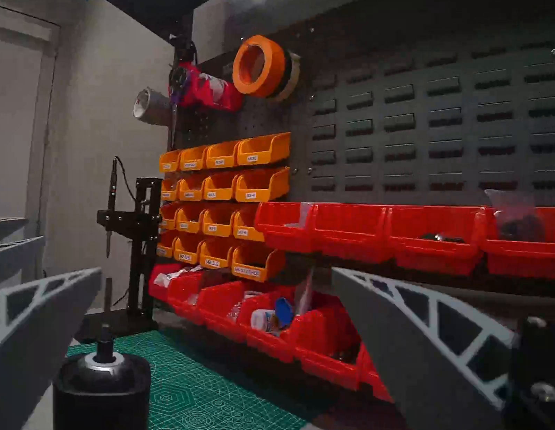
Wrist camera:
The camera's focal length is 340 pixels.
the point at (370, 422) observed depth ... 19.7 inches
depth reading for the point at (138, 102) ... 33.4 inches
nearest to cam (the point at (27, 397)|the point at (154, 374)) ... the point at (27, 397)
